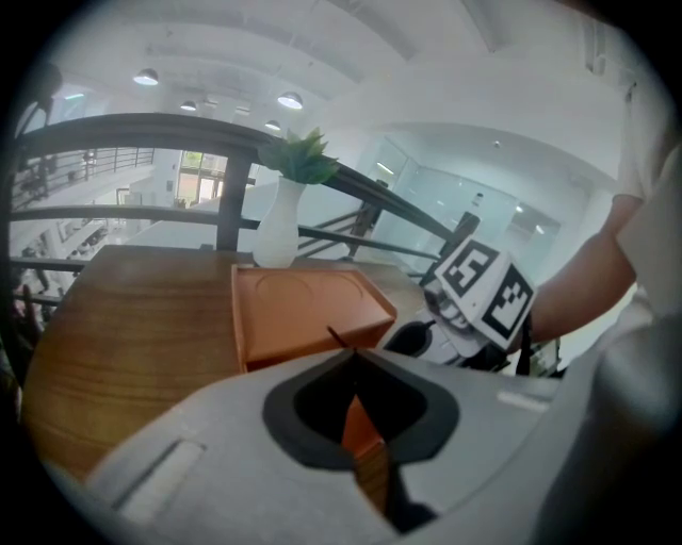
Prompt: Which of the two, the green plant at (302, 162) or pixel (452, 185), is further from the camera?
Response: Pixel (452, 185).

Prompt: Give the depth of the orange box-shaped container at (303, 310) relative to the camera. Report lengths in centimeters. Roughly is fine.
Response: About 21 centimeters.

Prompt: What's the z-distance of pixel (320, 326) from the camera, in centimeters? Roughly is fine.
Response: About 20 centimeters.

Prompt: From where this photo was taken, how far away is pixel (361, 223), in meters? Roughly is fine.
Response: About 2.39 meters.

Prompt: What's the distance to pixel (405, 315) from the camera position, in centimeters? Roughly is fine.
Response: About 43 centimeters.

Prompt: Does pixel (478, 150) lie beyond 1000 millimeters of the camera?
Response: Yep.

